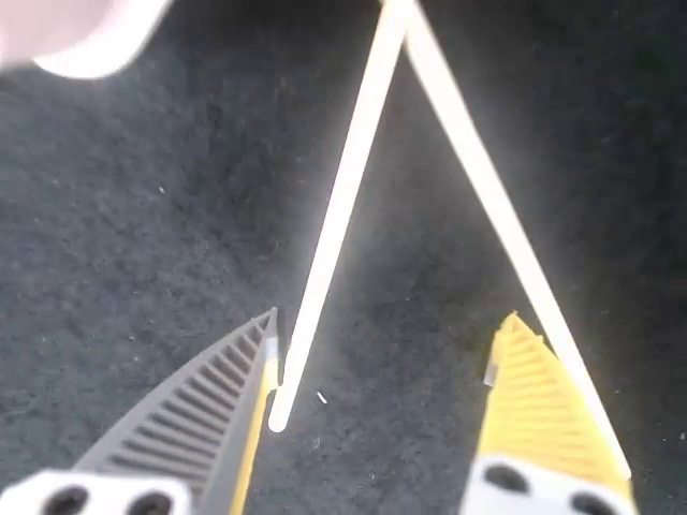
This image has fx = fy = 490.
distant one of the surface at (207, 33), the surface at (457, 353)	The surface at (457, 353).
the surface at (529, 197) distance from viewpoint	12.8 centimeters.
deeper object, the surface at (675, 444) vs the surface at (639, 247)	The surface at (675, 444).
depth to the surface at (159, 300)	13.7 centimeters.
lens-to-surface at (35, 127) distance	11.9 centimeters.
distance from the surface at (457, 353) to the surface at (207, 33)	10.9 centimeters.
